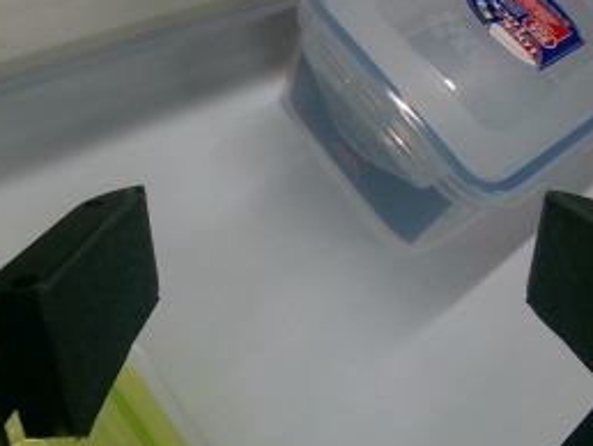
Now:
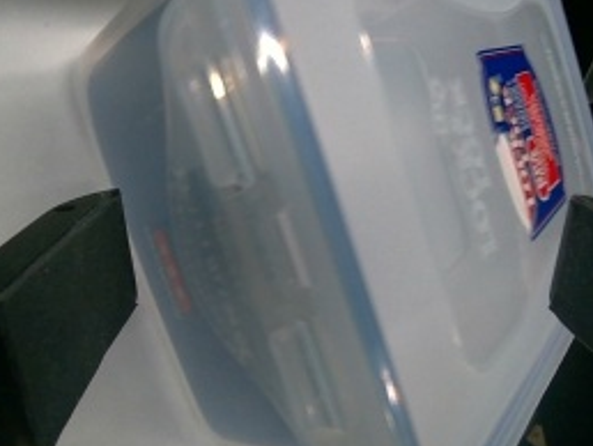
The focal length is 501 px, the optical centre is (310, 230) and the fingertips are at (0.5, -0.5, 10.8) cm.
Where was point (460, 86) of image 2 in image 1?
[451, 12]
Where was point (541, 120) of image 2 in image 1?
[540, 5]
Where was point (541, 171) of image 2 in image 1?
[543, 33]
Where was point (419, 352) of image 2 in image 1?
[447, 123]
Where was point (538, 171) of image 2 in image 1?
[540, 33]
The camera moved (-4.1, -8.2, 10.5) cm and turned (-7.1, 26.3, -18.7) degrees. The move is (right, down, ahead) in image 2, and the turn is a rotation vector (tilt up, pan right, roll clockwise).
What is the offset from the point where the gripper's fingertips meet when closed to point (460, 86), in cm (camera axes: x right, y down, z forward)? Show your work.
Same point in image 1: (451, 12)
Lens distortion: small
With the camera's turn undone = (451, 12) rotated by (7.1, -26.3, 18.7) degrees = (295, -31)
Parallax in x = 295 − 460 = -165 px
Pixels from centre = 295 − 310 = -15 px
Depth = (focal length × move right − pixels from centre × move ahead) / parallax = (501 × (-4.1) − (-15) × 10.5) / (-165) = (-2054.1 − (-157.5)) / (-165) = -1896.6 / (-165) = 11.5 cm
Right of the camera = (x − centre x) × depth / focal length = (460 − 310) × 11.5 / 501 = 3.4 cm
Down from the camera = (y − centre y) × depth / focal length = (86 − 230) × 11.5 / 501 = -3.3 cm
From the fingertips = (right, down, depth) − fingertips = (3.4, -3.3, 11.5) − (0.5, -0.5, 10.8) = (2.9, -2.8, 0.7) cm
Is that point where the fingertips would close? no
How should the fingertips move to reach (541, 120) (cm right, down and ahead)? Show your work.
Same point in image 1: (540, 5)
Lens distortion: small
With the camera's turn undone = (540, 5) rotated by (7.1, -26.3, 18.7) degrees = (368, 5)
Parallax in x = 368 − 541 = -173 px
Pixels from centre = 368 − 310 = 58 px
Depth = (focal length × move right − pixels from centre × move ahead) / parallax = (501 × (-4.1) − 58 × 10.5) / (-173) = (-2054.1 − 609) / (-173) = -2663.1 / (-173) = 15.4 cm
Right of the camera = (x − centre x) × depth / focal length = (541 − 310) × 15.4 / 501 = 7.1 cm
Down from the camera = (y − centre y) × depth / focal length = (120 − 230) × 15.4 / 501 = -3.4 cm
From the fingertips = (right, down, depth) − fingertips = (7.1, -3.4, 15.4) − (0.5, -0.5, 10.8) = (6.6, -2.9, 4.6) cm
Is that point where the fingertips would close? no
